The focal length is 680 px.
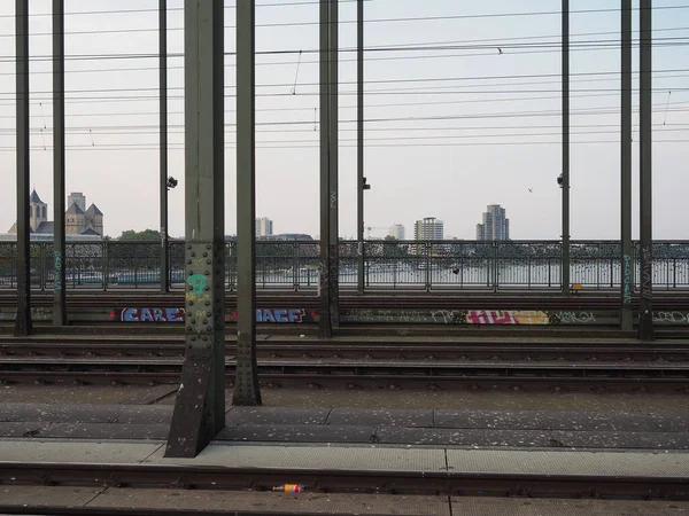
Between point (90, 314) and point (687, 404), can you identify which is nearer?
point (687, 404)

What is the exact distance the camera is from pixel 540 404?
1088 centimetres

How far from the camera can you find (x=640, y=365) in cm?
1294

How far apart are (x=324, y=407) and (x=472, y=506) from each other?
4189 millimetres

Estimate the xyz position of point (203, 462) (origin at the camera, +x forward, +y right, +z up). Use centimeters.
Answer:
(718, -149, -217)

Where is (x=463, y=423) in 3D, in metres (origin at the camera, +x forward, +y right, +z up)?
(8.98, 1.58, -2.20)

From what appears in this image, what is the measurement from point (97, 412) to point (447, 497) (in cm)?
557

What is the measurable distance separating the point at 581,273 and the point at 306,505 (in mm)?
21315

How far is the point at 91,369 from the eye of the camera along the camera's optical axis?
13367mm

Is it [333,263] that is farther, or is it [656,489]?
[333,263]

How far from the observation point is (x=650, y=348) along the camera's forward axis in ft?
50.6

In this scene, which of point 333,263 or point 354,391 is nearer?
point 354,391

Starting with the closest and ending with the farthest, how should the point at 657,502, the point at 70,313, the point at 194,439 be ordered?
the point at 657,502 → the point at 194,439 → the point at 70,313

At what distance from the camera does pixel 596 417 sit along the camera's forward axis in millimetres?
9273

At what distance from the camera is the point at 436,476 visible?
21.6 ft

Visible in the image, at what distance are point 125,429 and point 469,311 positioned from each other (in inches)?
510

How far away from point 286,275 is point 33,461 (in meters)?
19.9

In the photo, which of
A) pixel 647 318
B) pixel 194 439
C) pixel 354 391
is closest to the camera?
pixel 194 439

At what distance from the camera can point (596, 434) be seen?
8312 millimetres

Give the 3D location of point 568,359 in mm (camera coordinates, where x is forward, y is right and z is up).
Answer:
(14352, 4759, -2154)

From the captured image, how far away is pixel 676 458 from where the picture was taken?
725cm

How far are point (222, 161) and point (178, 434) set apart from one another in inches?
127

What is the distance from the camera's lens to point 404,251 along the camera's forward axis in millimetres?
26391
